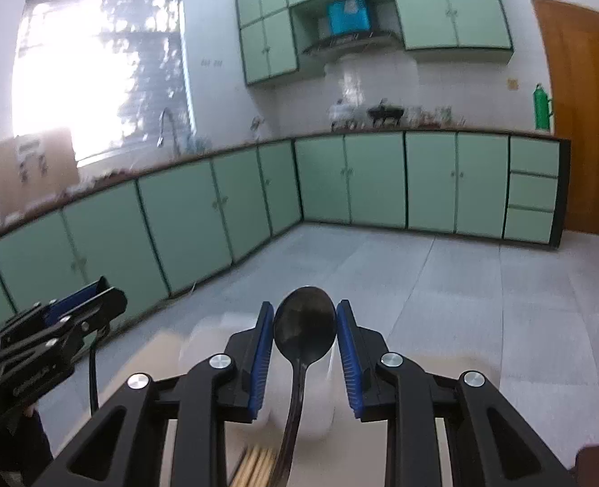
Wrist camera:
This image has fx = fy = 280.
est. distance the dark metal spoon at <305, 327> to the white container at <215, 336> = 19.8 cm
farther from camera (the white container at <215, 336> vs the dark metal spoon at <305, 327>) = the white container
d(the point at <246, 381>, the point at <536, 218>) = 201.9 cm
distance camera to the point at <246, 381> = 7.8 cm
